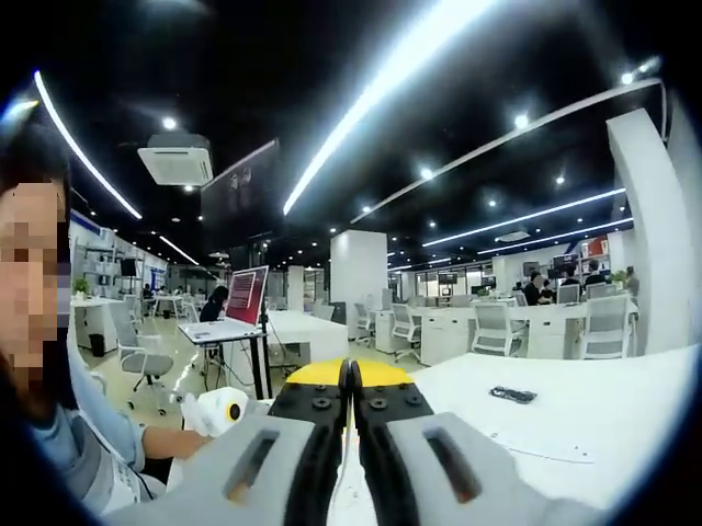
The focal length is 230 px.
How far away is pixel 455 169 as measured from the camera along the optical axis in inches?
116.41

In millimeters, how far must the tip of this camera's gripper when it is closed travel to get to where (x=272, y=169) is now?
768

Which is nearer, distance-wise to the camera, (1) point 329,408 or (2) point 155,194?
(1) point 329,408

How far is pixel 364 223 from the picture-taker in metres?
5.073

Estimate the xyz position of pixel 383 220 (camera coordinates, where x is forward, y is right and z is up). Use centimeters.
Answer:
(498.4, 73.4, 88.5)

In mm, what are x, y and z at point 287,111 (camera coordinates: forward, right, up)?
(2000, -644, 1570)

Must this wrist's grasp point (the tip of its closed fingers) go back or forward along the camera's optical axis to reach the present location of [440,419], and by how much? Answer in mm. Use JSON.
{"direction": "back", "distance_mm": 70}

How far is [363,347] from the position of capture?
4.060 metres

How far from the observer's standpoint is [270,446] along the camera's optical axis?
0.049 meters

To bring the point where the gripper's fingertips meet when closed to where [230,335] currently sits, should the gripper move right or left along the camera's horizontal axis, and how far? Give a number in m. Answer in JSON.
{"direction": "left", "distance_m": 0.419}

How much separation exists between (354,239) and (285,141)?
2808 millimetres

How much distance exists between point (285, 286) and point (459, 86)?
4.831 metres

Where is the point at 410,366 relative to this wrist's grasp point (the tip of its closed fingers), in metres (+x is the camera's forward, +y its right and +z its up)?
(2.817, 0.845, -1.422)

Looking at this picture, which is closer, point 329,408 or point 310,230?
point 329,408

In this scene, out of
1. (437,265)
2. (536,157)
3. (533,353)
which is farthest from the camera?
(437,265)

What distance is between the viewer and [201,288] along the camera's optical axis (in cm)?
490.9

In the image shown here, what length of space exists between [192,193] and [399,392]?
4.572 metres

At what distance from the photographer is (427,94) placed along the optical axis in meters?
1.763

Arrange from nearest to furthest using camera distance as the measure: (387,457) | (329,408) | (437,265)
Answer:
(387,457)
(329,408)
(437,265)

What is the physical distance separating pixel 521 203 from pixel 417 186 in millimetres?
2238

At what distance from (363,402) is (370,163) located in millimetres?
3298

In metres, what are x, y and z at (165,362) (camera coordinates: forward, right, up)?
(1.466, -1.682, -0.921)

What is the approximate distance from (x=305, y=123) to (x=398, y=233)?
3.781 m

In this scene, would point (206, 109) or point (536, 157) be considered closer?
point (206, 109)

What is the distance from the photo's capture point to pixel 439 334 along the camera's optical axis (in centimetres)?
275.4

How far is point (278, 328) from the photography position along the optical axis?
82.29 inches

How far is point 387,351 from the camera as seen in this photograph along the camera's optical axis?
361.4 cm
